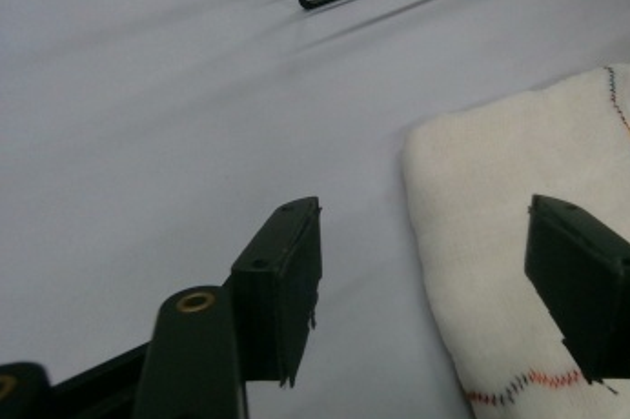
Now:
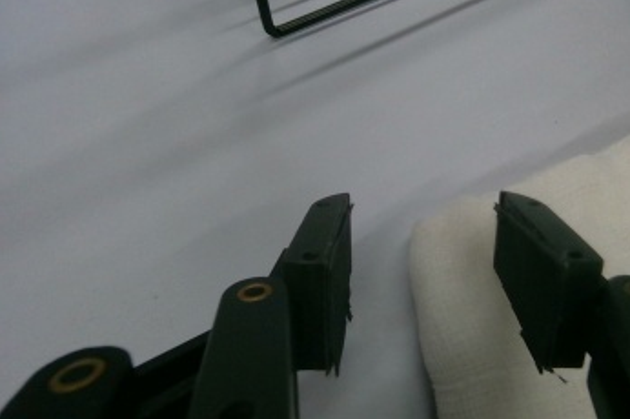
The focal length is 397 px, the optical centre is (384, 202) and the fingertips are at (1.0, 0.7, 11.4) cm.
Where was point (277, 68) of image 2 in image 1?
[307, 31]
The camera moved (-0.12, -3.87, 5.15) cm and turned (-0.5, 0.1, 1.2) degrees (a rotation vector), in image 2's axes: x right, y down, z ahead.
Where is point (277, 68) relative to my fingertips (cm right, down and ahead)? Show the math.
Same point in image 1: (307, 31)
Lens distortion: small
Corrected for the turn = (307, 31) rotated by (0.5, -0.1, -1.2) degrees = (302, 28)
Parallax in y = 28 - 68 = -40 px
Pixels from centre = 28 - 202 = -174 px
Depth = (focal length · move down - pixels from centre · move ahead) / parallax = (397 · (-3.87) - (-174) · 5.15) / (-40) = (-1536.39 - (-896.1)) / (-40) = -640.29 / (-40) = 16.0 cm
Right of the camera = (x - centre x) · depth / focal length = (277 - 384) · 16.0 / 397 = -4.3 cm
Down from the camera = (y - centre y) · depth / focal length = (68 - 202) · 16.0 / 397 = -5.4 cm
From the fingertips = (right, down, depth) - fingertips = (-4.3, -5.4, 16.0) - (1.0, 0.7, 11.4) = (-5.3, -6.1, 4.6) cm
Between the fingers? no
